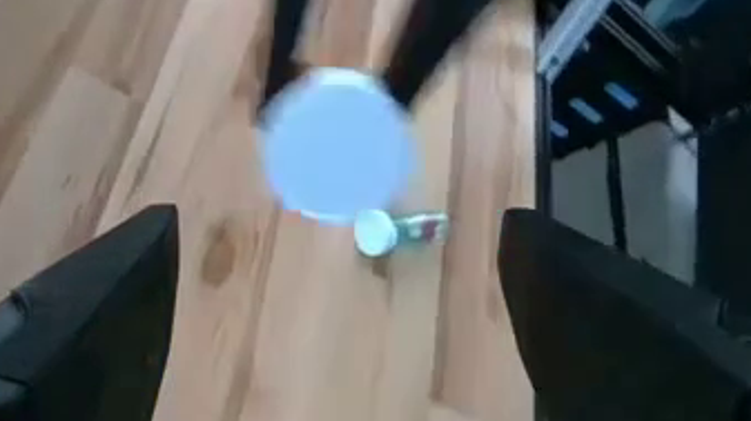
fingers to the white cap at [335, 145] how far
Roughly is fine. Answer in a sentence.
Distance is 3 centimeters.
